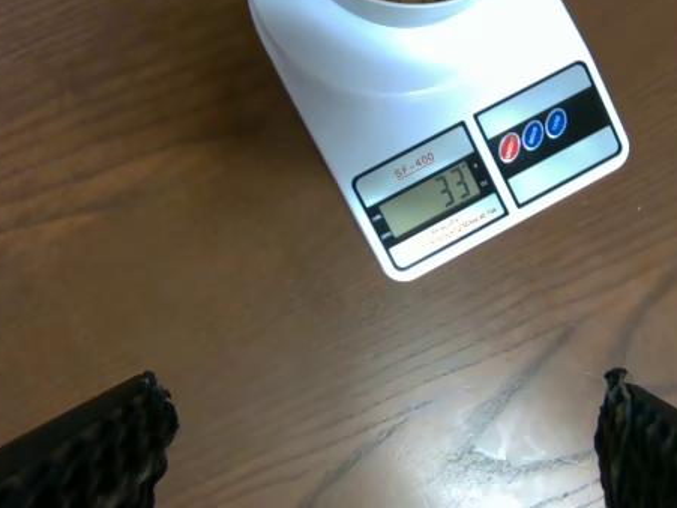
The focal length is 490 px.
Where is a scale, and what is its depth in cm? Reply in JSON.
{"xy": [551, 57], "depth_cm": 25.8}
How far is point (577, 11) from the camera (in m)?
0.282
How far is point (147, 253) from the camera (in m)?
0.267
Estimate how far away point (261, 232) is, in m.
0.270
